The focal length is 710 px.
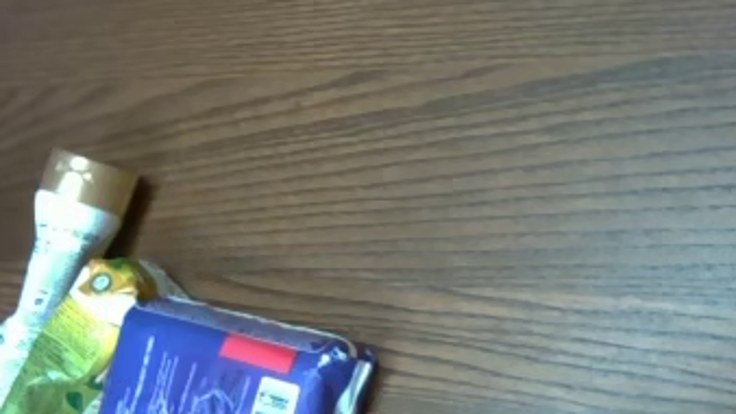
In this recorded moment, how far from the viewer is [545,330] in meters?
0.331

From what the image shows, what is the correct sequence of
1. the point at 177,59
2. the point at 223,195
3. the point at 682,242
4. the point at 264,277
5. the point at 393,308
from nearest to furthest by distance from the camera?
1. the point at 682,242
2. the point at 393,308
3. the point at 264,277
4. the point at 223,195
5. the point at 177,59

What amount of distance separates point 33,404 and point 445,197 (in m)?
0.235

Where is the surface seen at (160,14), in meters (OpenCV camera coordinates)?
(-0.132, -0.122, 0.486)

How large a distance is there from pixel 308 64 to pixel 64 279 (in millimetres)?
183

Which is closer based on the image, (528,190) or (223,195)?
(528,190)

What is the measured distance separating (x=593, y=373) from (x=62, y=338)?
10.56 inches

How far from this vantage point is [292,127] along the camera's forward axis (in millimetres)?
421

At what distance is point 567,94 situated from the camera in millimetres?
358

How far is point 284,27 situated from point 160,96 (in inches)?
3.64

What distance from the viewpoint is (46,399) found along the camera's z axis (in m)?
0.371

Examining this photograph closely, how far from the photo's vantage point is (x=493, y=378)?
335 mm

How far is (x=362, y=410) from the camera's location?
358 mm

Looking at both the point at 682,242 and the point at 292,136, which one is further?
the point at 292,136

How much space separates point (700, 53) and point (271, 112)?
237 millimetres

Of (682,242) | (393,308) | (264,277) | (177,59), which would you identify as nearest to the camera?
(682,242)

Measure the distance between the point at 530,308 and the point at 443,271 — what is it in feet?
0.163

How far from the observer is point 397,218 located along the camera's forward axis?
0.379 metres

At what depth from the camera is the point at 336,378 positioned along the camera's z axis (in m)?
0.320

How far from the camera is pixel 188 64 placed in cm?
46.5

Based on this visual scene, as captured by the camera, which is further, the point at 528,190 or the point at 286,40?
the point at 286,40

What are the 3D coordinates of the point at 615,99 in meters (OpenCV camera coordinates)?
(0.124, -0.054, 0.347)

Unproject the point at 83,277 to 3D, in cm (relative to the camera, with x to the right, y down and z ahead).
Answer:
(-14.6, 3.8, 38.2)
